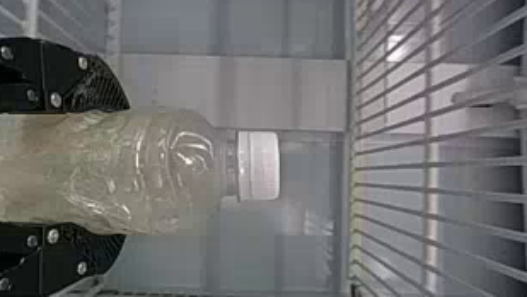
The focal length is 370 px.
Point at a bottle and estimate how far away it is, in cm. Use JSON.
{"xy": [130, 171], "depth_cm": 13.7}
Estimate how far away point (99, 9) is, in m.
0.42
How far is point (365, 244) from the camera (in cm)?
41.4
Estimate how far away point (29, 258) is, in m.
0.12
